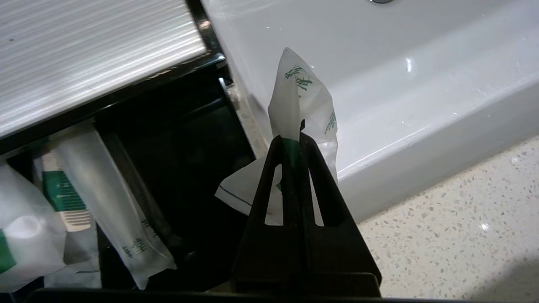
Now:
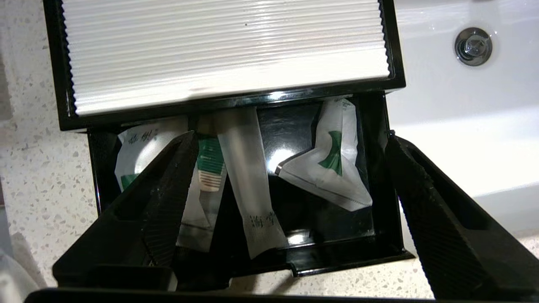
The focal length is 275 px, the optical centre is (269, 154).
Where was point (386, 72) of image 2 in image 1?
[202, 47]
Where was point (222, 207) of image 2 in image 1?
[101, 242]
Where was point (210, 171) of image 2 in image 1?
[75, 209]
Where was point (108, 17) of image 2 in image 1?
out of view
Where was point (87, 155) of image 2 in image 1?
out of view
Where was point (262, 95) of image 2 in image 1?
[63, 117]
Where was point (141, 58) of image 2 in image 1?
out of view
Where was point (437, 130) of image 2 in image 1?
[358, 78]
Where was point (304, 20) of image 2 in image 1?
[85, 13]
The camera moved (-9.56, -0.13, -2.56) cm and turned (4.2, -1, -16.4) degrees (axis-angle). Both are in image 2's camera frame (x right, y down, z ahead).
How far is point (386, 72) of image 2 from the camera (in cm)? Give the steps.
Same point in image 1: (202, 47)
Lens distortion: small
With the camera's turn undone = (202, 47) rotated by (-4.2, 1, 16.4) degrees = (238, 56)
Disparity in x = 238 − 386 = -148 px
Pixels from centre = 238 − 269 = -31 px
Depth = (focal length × move right − pixels from centre × move ahead) ÷ disparity = (275 × (-9.56) − (-31) × (-2.56)) ÷ (-148) = (-2629 − 79.36) ÷ (-148) = -2708.36 ÷ (-148) = 18.3 cm
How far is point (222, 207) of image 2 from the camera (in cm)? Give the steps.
Same point in image 1: (101, 242)
Lens distortion: small
With the camera's turn undone = (101, 242) rotated by (-4.2, 1, 16.4) degrees = (83, 212)
Disparity in x = 83 − 222 = -139 px
Pixels from centre = 83 − 269 = -186 px
Depth = (focal length × move right − pixels from centre × move ahead) ÷ disparity = (275 × (-9.56) − (-186) × (-2.56)) ÷ (-139) = (-2629 − 476.16) ÷ (-139) = -3105.16 ÷ (-139) = 22.3 cm
